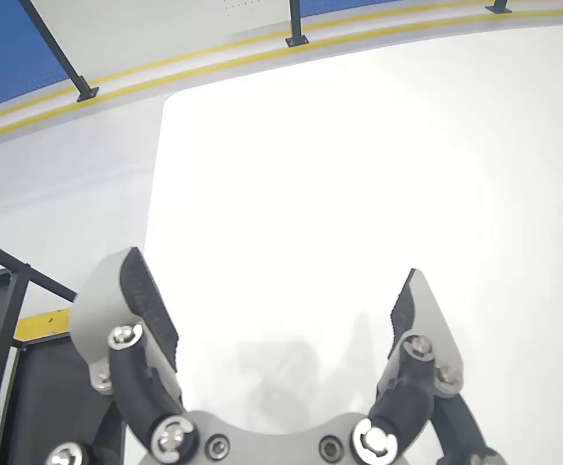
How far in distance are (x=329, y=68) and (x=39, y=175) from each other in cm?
178.8

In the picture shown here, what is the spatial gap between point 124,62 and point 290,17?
110.0 cm

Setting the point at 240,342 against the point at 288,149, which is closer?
the point at 240,342

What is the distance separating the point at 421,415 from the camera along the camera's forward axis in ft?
0.207

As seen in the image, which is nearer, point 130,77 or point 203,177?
point 203,177

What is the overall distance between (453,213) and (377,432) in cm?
20.6

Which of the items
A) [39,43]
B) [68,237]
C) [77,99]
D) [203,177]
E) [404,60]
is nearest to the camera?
[203,177]

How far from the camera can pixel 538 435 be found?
12.5cm

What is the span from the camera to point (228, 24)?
1.721 m

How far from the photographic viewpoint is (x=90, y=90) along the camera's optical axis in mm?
1865

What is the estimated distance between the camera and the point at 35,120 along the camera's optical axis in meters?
1.780

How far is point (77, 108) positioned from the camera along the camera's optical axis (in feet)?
5.894

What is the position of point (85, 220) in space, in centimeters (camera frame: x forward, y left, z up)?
(125.0, 93.3, 6.1)

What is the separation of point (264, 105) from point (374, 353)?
12.24 inches

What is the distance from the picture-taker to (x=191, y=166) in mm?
284

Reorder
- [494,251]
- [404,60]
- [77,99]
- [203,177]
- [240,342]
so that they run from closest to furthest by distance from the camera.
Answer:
[240,342]
[494,251]
[203,177]
[404,60]
[77,99]

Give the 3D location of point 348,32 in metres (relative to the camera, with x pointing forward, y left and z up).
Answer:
(1.815, -0.427, 1.277)

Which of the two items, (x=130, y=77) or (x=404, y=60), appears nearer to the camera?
(x=404, y=60)

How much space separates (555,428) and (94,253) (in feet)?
4.609

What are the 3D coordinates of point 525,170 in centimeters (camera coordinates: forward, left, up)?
(24.0, -21.5, 5.6)

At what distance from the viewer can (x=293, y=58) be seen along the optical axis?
69.22 inches

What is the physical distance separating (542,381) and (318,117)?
0.301m

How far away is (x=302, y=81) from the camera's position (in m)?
0.382
